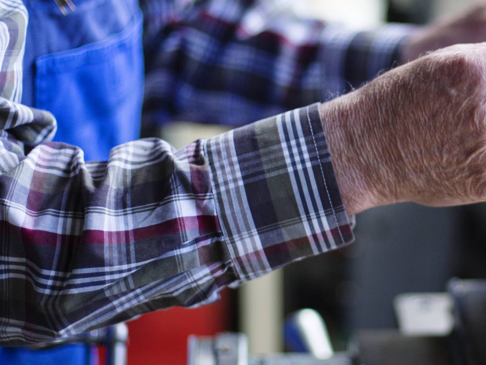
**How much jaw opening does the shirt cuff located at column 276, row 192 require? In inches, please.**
approx. 2.7 inches

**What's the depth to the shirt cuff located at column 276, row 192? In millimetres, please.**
approx. 573 millimetres

